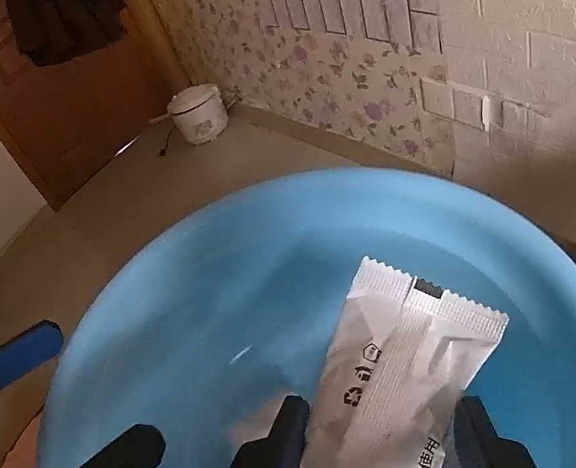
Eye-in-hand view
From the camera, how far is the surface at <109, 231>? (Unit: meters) 1.62 meters
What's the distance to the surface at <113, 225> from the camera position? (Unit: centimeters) 165 centimeters
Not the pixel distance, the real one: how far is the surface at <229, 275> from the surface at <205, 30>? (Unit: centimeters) 160 centimeters
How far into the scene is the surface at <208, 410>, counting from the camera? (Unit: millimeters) 224 millimeters
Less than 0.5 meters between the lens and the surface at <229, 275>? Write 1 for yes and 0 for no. 1
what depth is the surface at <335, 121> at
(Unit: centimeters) 126 centimeters
